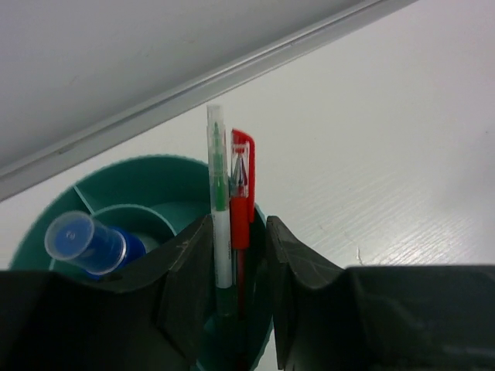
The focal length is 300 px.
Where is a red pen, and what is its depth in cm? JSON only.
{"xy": [243, 143], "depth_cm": 15.6}
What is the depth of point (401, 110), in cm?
30.1
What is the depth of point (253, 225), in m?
0.168
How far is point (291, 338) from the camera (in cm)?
6.8
